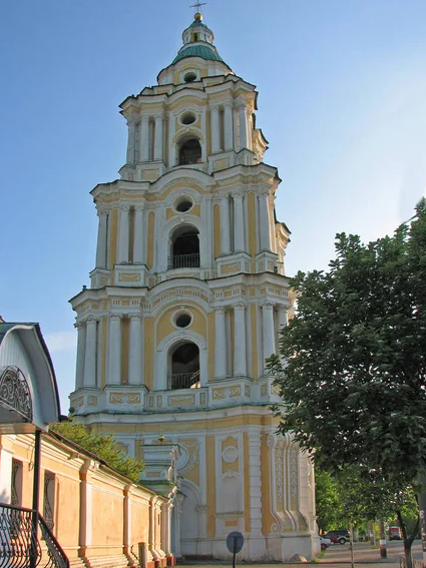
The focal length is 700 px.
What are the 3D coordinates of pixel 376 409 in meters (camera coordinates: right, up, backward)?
(3.29, -2.52, -14.04)

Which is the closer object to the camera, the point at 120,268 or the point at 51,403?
the point at 51,403

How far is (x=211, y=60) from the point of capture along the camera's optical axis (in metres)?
40.7

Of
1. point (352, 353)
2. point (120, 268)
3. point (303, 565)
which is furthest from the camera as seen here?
point (120, 268)

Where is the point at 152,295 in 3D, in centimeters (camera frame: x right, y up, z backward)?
(-292, -53, -3376)

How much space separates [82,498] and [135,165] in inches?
1003

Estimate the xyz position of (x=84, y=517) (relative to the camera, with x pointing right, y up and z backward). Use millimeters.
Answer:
(-2658, -4837, -14474)

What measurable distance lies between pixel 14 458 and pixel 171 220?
25.3 m

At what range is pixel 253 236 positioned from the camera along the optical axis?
113 feet

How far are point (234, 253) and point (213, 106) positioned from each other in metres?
9.42

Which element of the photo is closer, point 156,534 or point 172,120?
point 156,534

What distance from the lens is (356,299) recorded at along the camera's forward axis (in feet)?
50.3

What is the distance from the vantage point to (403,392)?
13997 mm

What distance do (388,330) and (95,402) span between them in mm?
20324

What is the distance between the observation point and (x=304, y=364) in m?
15.9

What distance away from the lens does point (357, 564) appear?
30.9m

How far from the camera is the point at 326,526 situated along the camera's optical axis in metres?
59.2

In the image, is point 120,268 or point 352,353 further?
point 120,268

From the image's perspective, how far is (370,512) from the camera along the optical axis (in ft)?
80.3

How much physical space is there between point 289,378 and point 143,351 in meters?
17.8

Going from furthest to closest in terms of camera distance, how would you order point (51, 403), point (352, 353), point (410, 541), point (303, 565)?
point (303, 565) > point (410, 541) > point (352, 353) > point (51, 403)

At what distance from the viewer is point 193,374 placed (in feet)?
112

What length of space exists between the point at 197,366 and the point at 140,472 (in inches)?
418
